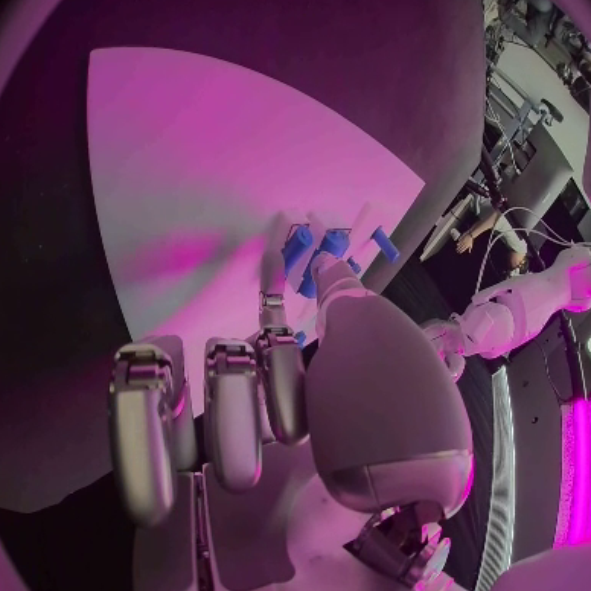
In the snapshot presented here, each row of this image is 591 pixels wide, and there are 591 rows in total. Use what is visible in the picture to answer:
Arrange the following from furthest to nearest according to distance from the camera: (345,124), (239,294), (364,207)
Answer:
(364,207)
(239,294)
(345,124)

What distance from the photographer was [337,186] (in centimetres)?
16.6

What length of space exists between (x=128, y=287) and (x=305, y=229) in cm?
11.7

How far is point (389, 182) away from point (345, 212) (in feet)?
0.240

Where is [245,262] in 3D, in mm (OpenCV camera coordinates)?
(-39, -21, 158)

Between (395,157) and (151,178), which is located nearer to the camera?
(151,178)

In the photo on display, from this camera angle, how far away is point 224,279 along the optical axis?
15.3 cm

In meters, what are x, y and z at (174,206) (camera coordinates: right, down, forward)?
(-0.062, -0.037, 0.091)

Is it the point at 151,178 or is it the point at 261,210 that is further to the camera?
the point at 261,210

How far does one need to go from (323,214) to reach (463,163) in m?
0.475

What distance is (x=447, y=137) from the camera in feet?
0.752

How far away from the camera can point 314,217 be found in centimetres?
17.4

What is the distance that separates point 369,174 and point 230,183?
139 mm

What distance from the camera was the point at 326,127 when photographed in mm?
118

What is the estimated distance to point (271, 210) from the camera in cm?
14.0

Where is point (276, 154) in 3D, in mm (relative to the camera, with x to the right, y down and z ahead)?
(-12, -67, 111)

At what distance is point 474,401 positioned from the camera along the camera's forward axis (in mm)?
1537

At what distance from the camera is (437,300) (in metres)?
2.182

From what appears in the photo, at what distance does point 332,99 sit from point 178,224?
0.354 feet

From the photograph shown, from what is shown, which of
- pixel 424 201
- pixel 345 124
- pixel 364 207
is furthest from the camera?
pixel 424 201

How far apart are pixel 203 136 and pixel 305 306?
0.807ft

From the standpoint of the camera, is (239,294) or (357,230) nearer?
(239,294)

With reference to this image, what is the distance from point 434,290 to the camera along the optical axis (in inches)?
90.13
